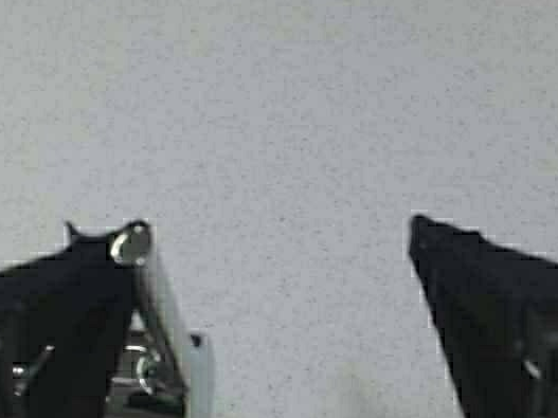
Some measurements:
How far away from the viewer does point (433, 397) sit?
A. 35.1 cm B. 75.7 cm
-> A.
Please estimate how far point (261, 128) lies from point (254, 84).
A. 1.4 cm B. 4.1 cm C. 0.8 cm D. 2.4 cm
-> B.
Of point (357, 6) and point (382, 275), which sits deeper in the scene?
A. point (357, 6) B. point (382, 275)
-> A.
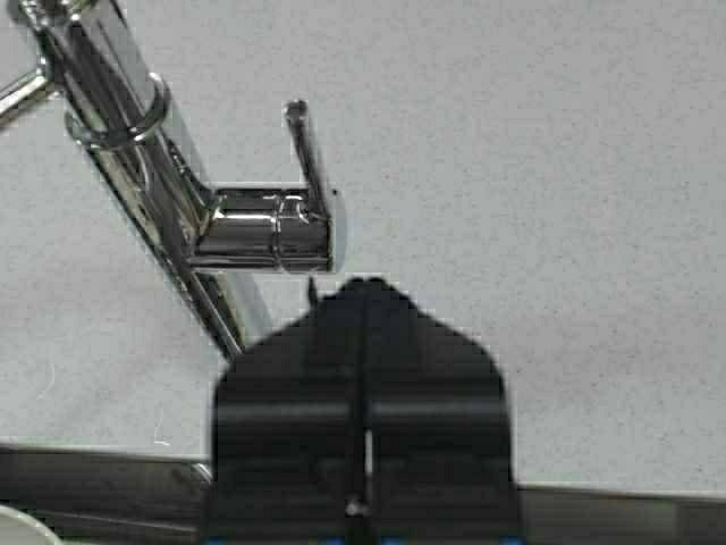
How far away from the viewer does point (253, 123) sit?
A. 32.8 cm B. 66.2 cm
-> A.
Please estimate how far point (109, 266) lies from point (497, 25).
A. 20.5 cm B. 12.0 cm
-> A.
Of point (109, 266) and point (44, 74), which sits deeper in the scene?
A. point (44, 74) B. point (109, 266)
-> B.
